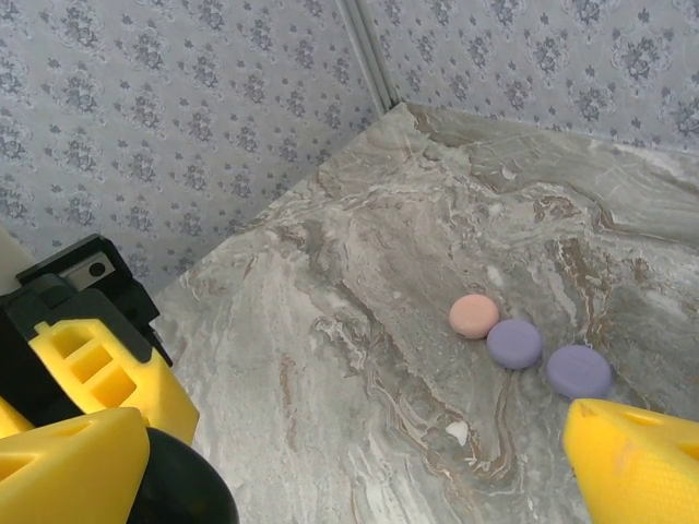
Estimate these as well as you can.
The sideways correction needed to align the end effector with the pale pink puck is 12 cm right.
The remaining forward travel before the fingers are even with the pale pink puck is 30 cm.
